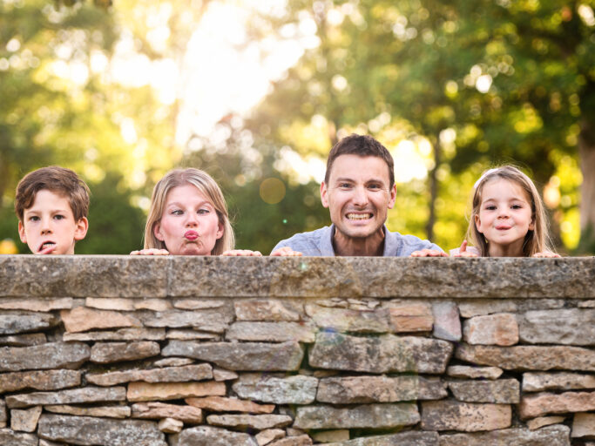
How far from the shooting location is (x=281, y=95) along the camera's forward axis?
24.5m

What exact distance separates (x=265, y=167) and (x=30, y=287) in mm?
11113

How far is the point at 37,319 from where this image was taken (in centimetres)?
256

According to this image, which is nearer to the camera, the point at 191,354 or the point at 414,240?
the point at 191,354

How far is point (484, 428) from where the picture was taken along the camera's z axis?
258 cm

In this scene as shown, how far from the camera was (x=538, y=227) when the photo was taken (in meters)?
3.62

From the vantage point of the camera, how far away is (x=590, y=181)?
1489 cm

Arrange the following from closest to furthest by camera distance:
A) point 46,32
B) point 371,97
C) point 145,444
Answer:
point 145,444 < point 371,97 < point 46,32

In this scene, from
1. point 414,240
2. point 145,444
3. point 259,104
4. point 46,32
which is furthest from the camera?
point 259,104

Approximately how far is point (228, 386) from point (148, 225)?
4.85 ft

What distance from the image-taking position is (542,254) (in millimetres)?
3107

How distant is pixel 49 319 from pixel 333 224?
169 centimetres

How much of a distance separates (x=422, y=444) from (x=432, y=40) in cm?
1375

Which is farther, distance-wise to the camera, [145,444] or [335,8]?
[335,8]

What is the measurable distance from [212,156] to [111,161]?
922cm

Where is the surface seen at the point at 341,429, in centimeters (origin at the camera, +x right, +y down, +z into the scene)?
(18, 85, 257)

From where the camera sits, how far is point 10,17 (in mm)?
20293

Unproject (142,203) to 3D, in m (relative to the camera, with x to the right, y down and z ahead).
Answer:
(-3.31, -0.42, 13.26)

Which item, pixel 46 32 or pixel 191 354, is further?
pixel 46 32

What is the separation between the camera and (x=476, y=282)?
2604 millimetres

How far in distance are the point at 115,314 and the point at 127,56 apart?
23.8 meters

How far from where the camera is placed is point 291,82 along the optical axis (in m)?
24.7

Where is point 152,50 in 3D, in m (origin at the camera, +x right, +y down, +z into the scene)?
(-5.69, -6.76, 24.27)
